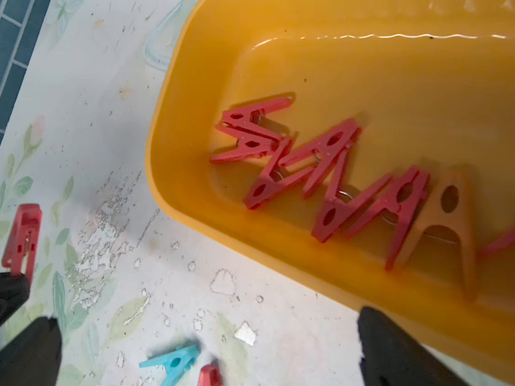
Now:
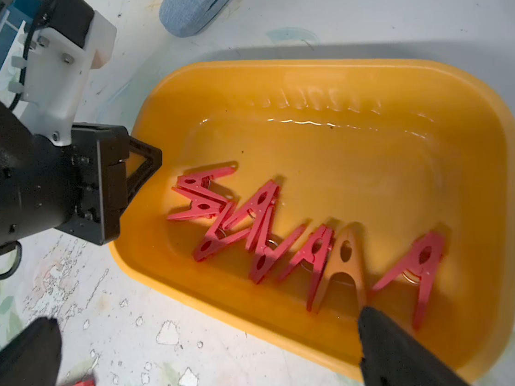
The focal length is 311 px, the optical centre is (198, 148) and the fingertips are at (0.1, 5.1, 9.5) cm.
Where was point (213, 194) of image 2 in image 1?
[264, 131]
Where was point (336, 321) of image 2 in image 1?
[425, 286]
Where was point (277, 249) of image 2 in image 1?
[352, 202]
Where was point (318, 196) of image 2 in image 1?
[409, 131]
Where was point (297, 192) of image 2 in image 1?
[378, 127]
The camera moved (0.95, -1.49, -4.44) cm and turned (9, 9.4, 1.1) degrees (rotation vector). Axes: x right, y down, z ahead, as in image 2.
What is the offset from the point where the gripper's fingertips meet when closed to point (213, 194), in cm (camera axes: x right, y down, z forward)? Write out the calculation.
In image 1: (264, 131)
Lens distortion: small, but non-square pixels can throw off triangulation
Depth by eye ~ 27.9 cm
Right of the camera ~ 1.3 cm
Down from the camera ~ 3.9 cm
Offset = (right, down, depth) - fingertips = (1.3, 3.9, 27.9) - (0.1, 5.1, 9.5) = (1.2, -1.2, 18.4) cm
Between the fingers? no
